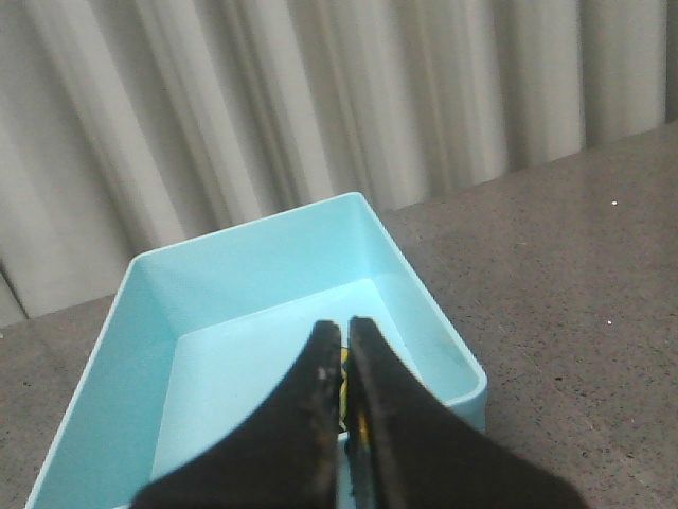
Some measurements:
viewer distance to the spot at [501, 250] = 0.59 metres
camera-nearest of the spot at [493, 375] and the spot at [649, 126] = The spot at [493, 375]
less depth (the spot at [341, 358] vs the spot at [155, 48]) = The spot at [341, 358]
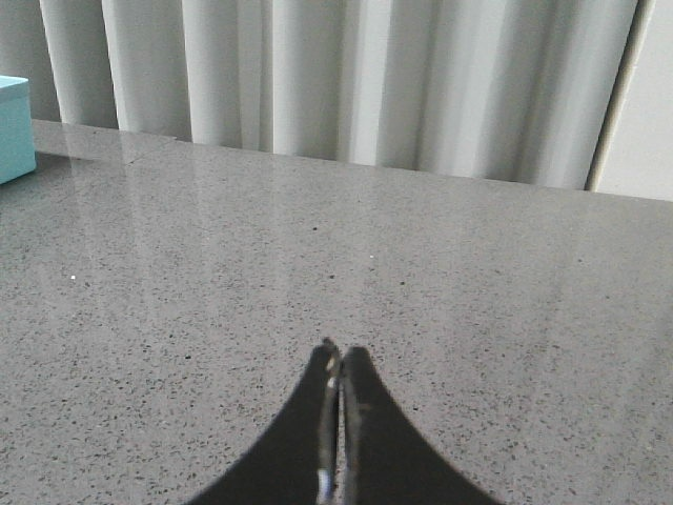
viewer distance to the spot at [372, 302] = 0.41 metres
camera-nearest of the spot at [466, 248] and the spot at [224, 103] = The spot at [466, 248]
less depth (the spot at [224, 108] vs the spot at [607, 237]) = The spot at [607, 237]
